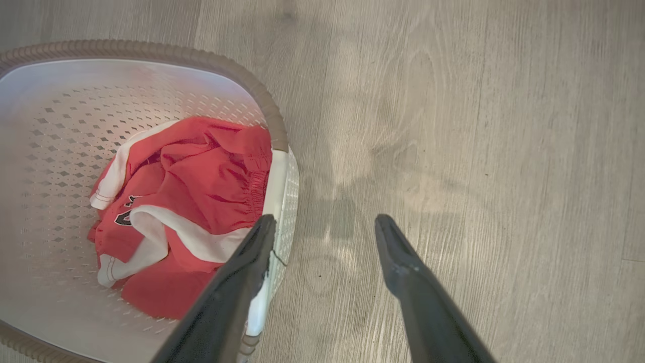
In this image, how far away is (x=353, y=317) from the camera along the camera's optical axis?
0.909ft

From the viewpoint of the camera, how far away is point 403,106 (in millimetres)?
279

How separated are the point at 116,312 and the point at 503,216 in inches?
15.53

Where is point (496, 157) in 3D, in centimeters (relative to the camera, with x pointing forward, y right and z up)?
(26.3, 18.9, 2.4)

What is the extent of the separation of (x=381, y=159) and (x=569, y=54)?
0.774 feet

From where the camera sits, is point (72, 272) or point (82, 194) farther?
point (82, 194)

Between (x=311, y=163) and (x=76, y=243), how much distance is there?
0.278 m

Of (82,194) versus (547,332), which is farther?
(82,194)

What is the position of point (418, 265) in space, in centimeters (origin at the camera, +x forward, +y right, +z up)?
(7.6, 3.0, -2.7)

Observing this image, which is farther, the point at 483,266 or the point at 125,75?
the point at 483,266

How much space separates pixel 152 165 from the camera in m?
0.251

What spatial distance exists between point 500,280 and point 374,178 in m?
0.171

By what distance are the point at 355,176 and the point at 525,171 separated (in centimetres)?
18.1

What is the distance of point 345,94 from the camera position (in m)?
0.289

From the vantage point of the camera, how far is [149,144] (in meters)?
0.254

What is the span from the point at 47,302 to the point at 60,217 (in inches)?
3.60

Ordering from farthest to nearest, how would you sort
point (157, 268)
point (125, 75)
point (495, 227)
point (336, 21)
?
point (336, 21), point (495, 227), point (157, 268), point (125, 75)

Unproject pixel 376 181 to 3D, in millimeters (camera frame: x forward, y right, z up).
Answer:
(280, 63, -2)

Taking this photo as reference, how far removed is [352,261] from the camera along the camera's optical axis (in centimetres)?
28.0

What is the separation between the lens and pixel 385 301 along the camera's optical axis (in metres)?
0.273

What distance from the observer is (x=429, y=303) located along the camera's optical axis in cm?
6.7

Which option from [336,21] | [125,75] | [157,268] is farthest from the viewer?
[336,21]

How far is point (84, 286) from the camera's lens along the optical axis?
241mm
